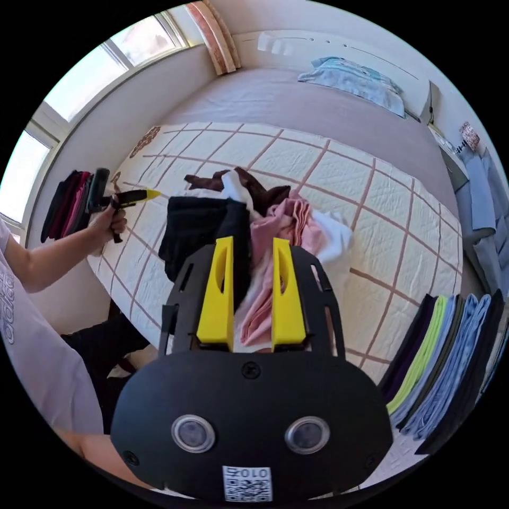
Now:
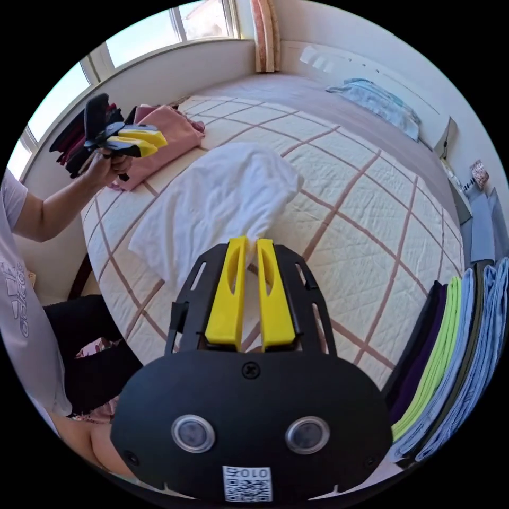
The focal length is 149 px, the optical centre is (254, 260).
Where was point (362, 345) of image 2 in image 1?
[364, 355]
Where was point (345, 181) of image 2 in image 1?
[348, 227]
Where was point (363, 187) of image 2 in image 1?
[363, 226]
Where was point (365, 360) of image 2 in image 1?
[366, 364]
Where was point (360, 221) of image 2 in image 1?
[361, 267]
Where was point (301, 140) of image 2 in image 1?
[299, 181]
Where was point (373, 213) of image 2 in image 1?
[373, 252]
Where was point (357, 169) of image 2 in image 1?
[356, 204]
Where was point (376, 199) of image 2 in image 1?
[376, 234]
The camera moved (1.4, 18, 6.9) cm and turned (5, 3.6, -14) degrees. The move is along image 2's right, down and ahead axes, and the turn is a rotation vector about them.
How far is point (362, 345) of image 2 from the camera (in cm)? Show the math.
Match in image 1: (364, 355)
Lens distortion: too large to triangulate
Estimated depth ≈ 18.1 cm
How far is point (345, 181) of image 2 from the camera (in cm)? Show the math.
Match in image 1: (348, 227)
Lens distortion: too large to triangulate
Estimated depth ≈ 27.4 cm
